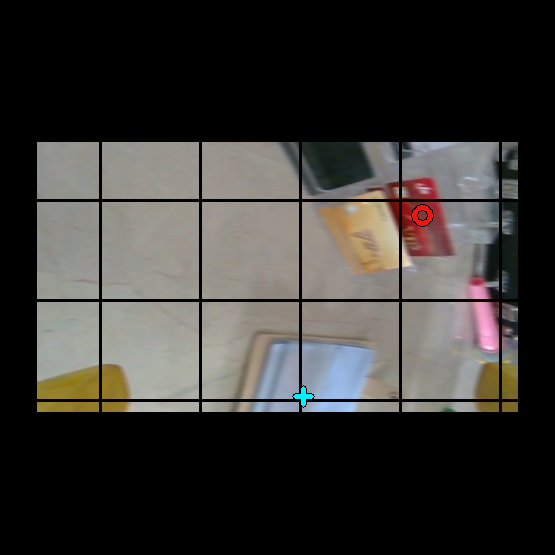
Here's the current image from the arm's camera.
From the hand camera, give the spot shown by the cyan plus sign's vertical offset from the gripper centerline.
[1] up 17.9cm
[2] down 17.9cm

2

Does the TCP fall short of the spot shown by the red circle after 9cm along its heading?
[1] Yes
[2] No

1

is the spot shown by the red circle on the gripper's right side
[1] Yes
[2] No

1

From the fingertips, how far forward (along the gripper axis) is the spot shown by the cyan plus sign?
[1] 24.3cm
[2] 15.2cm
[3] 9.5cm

2

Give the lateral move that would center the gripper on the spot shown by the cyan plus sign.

right 0.4cm

